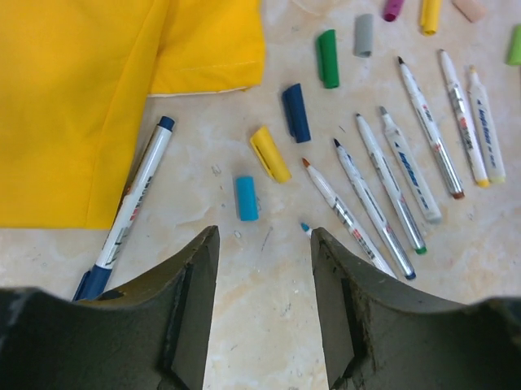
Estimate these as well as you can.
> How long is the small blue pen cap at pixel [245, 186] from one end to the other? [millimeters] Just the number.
31
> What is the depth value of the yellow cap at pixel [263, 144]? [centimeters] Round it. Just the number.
22
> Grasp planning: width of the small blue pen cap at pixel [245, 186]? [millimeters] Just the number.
14
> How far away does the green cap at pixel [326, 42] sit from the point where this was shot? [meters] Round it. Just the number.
0.23
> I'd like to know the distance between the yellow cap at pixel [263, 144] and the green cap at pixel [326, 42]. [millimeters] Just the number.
92
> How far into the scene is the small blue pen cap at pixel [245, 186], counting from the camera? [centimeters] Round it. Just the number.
22
